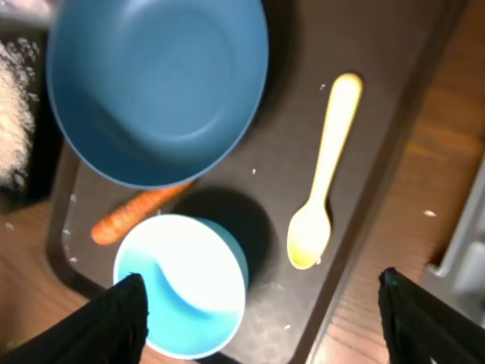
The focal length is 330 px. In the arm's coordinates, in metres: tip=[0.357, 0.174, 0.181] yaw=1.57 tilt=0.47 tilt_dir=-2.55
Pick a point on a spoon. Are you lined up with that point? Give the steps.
Spoon: at (310, 226)
Spot straight below the gripper: (319, 214)
Gap right in the image ≈ -0.007 m
Gap up in the image ≈ -0.011 m
Image right, in the arm's axes = (cos(yaw), sin(yaw)) = (cos(1.57), sin(1.57)) = (0.001, 1.000)
Image up, in the arm's axes = (-sin(yaw), cos(yaw)) = (-1.000, 0.001)
Move = gap right × image right + gap up × image up = -0.007 × (0.001, 1.000) + (-0.011) × (-1.000, 0.001) = (0.011, -0.007) m
Goal = tip + move = (0.357, 0.174) + (0.011, -0.007) = (0.368, 0.167) m
Distance to move = √(0.011² + (-0.007)²) = 0.013 m
Lined up (within 0.02 m)? 0.013 < 0.02, so yes
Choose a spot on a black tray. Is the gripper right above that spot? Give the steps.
Black tray: at (375, 38)
Spot straight below the gripper: (319, 214)
Gap right in the image ≈ 0.042 m
Gap up in the image ≈ 0.140 m
Image right, in the arm's axes = (cos(yaw), sin(yaw)) = (cos(1.57), sin(1.57)) = (0.001, 1.000)
Image up, in the arm's axes = (-sin(yaw), cos(yaw)) = (-1.000, 0.001)
Move = gap right × image right + gap up × image up = 0.042 × (0.001, 1.000) + 0.140 × (-1.000, 0.001) = (-0.140, 0.042) m
Goal = tip + move = (0.357, 0.174) + (-0.140, 0.042) = (0.217, 0.216) m
Distance to move = √((-0.140)² + 0.042²) = 0.146 m
Lined up (within 0.02 m)? 0.146 ≥ 0.02, so no
